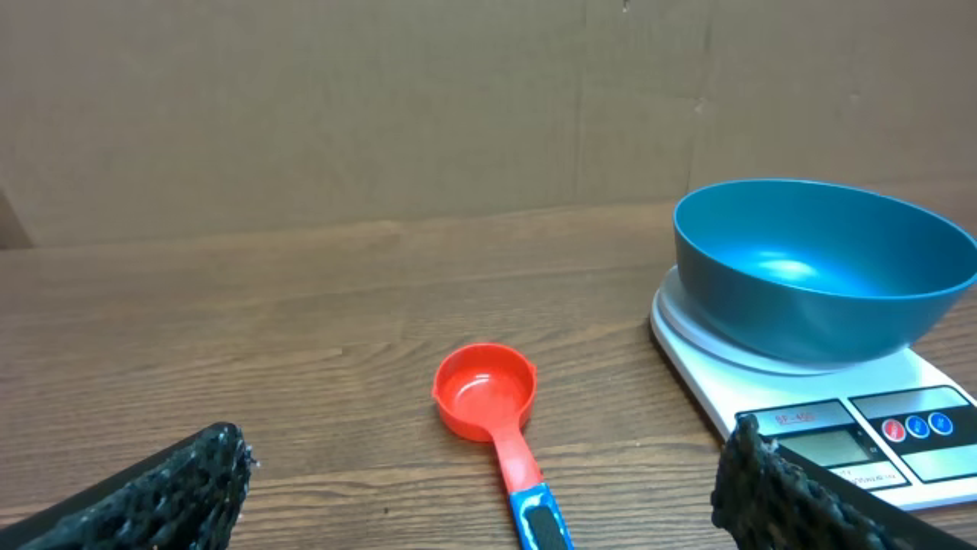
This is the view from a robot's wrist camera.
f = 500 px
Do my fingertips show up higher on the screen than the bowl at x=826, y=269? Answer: No.
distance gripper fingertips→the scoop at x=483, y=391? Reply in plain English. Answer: From the fingertips, the distance to the scoop at x=483, y=391 comes to 23.3 cm.
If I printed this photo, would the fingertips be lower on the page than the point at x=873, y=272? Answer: Yes.
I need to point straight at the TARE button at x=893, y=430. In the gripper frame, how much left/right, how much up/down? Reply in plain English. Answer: The in-plane displacement from the gripper axis to the TARE button at x=893, y=430 amounts to 22.8 cm to the right and 12.8 cm down.
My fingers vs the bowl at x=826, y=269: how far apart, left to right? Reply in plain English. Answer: The lateral offset of the bowl from the gripper fingertips is 25.2 cm to the right.
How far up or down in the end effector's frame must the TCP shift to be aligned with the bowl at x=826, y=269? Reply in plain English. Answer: The gripper's vertical error to the bowl at x=826, y=269, expressed in its own frame, is 8.6 cm down.
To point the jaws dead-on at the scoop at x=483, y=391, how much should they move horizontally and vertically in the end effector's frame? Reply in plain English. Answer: The alignment correction needed for the scoop at x=483, y=391 in the gripper's frame is 0.5 cm to the left and 13.8 cm down.
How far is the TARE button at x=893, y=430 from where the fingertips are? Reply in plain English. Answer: Distance from the fingertips to the TARE button at x=893, y=430: 29.7 cm.
